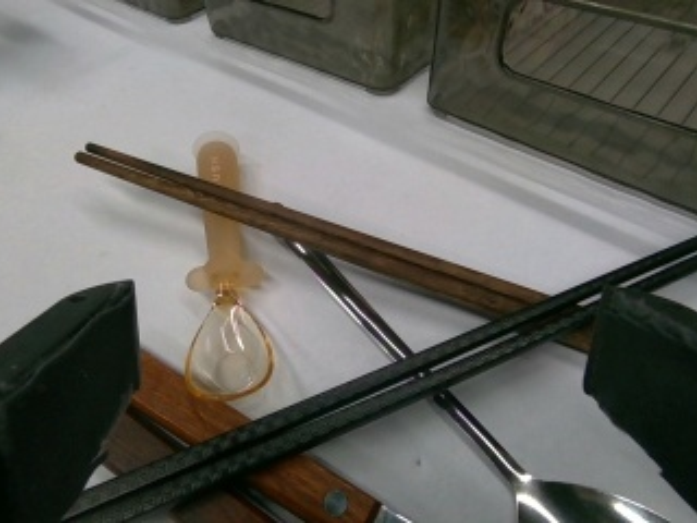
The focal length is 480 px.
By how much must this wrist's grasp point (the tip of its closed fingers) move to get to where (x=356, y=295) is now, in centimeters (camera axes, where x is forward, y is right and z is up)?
(5.4, 0.2, -0.5)

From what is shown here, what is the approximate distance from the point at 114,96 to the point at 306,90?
11.5 centimetres

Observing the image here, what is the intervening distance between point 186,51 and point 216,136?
0.10 m

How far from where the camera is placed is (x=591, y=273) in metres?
0.17

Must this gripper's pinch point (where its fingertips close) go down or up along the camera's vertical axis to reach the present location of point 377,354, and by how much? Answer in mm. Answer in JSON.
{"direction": "down", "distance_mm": 23}

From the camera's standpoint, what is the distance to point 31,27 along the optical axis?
0.35m

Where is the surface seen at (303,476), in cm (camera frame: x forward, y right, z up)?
(12.0, -1.2, -5.5)

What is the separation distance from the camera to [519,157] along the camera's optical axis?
214mm

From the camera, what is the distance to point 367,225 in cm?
18.9

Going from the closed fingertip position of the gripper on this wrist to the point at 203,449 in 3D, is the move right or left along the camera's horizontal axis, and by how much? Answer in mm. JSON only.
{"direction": "left", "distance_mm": 38}

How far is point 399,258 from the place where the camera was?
0.525ft

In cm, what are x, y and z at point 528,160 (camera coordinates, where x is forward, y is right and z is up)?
(21.3, 7.8, 4.4)

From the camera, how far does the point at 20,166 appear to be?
0.756 feet

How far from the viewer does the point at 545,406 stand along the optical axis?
14.0 centimetres

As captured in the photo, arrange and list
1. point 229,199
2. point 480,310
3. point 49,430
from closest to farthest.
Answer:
point 49,430
point 480,310
point 229,199

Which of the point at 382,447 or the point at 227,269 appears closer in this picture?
the point at 382,447

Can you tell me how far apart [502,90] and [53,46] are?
1.019 ft

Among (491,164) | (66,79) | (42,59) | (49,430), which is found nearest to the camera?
(49,430)

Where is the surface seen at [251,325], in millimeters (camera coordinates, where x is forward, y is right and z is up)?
(158, -33, -22)

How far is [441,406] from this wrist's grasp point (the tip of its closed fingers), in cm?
5.1

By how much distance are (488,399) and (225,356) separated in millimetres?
83

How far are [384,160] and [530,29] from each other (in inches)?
2.93

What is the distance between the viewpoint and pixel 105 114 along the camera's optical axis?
10.14 inches

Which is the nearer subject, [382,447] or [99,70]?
[382,447]

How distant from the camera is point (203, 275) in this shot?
16.5cm

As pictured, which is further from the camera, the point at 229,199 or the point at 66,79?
the point at 66,79

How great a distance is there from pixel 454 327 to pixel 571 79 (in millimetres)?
106
